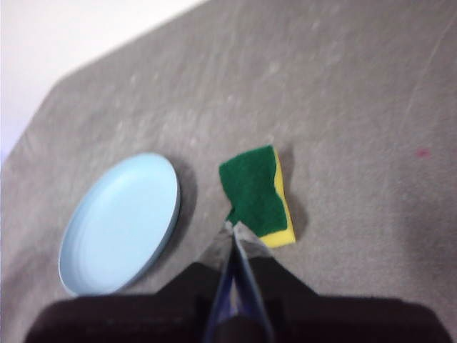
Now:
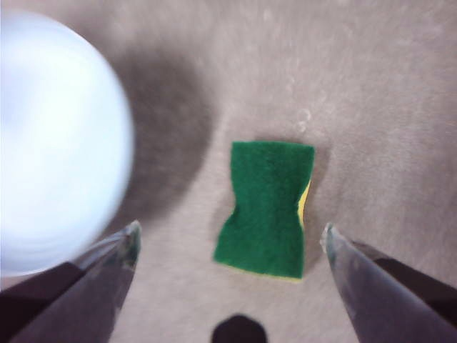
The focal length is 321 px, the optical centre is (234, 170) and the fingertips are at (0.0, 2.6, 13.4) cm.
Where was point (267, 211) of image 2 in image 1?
[250, 194]
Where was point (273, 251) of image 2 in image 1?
[261, 217]
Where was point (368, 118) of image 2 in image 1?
[310, 122]
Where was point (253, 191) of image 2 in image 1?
[238, 186]
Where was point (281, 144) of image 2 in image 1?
[250, 151]
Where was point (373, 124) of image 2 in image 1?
[315, 123]
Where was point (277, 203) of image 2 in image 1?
[256, 186]
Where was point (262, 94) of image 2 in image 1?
[238, 140]
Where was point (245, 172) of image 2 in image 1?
[229, 177]
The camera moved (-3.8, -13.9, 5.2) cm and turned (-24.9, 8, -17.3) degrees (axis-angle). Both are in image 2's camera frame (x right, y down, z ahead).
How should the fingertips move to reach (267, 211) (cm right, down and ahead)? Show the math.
Same point in image 1: (250, 194)
Lens distortion: small
Without the rotation = (250, 194) rotated by (24.9, -8, 17.3) degrees = (218, 48)
Disparity in y = 48 − 211 = -163 px
Pixels from centre = 48 − 170 = -122 px
Depth = (focal length × move down − pixels from centre × move ahead) / disparity = (321 × (-13.9) − (-122) × 5.2) / (-163) = (-4461.9 − (-634.4)) / (-163) = -3827.5 / (-163) = 23.5 cm
Right of the camera = (x − centre x) × depth / focal length = (267 − 234) × 23.5 / 321 = 2.4 cm
Down from the camera = (y − centre y) × depth / focal length = (211 − 170) × 23.5 / 321 = 3.0 cm
From the fingertips = (right, down, depth) − fingertips = (2.4, 3.0, 23.5) − (0.0, 2.6, 13.4) = (2.4, 0.4, 10.1) cm
Between the fingers? no
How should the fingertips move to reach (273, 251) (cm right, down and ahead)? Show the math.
Same point in image 1: (261, 217)
Lens distortion: small
Without the rotation = (261, 217) rotated by (24.9, -8, 17.3) degrees = (222, 76)
Disparity in y = 76 − 251 = -175 px
Pixels from centre = 76 − 170 = -94 px
Depth = (focal length × move down − pixels from centre × move ahead) / disparity = (321 × (-13.9) − (-94) × 5.2) / (-175) = (-4461.9 − (-488.8)) / (-175) = -3973.1 / (-175) = 22.7 cm
Right of the camera = (x − centre x) × depth / focal length = (273 − 234) × 22.7 / 321 = 2.8 cm
Down from the camera = (y − centre y) × depth / focal length = (251 − 170) × 22.7 / 321 = 5.7 cm
From the fingertips = (right, down, depth) − fingertips = (2.8, 5.7, 22.7) − (0.0, 2.6, 13.4) = (2.8, 3.1, 9.3) cm
Between the fingers? no
